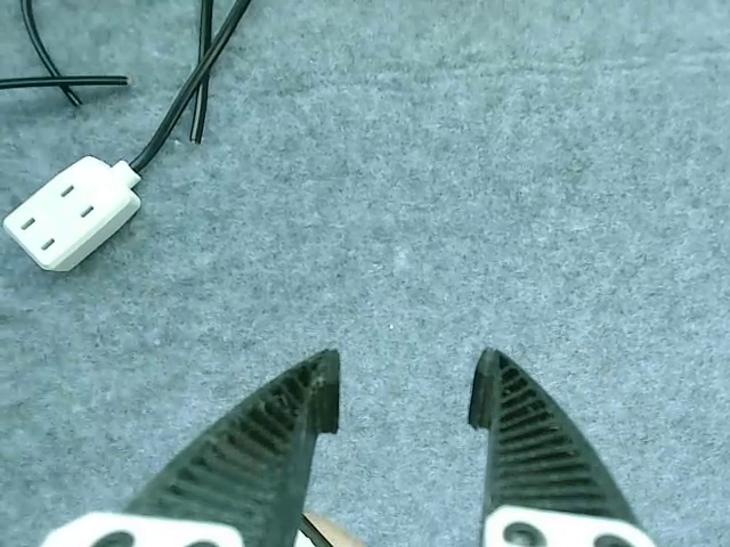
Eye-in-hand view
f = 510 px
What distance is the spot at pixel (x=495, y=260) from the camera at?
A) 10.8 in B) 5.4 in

A

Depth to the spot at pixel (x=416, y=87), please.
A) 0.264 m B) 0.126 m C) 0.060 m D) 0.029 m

A

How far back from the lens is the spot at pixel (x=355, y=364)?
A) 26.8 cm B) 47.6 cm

A

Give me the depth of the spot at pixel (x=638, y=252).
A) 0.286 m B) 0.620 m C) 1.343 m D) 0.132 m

A

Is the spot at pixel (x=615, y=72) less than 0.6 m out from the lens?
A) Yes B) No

A

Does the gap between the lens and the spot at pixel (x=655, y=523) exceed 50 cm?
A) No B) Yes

A

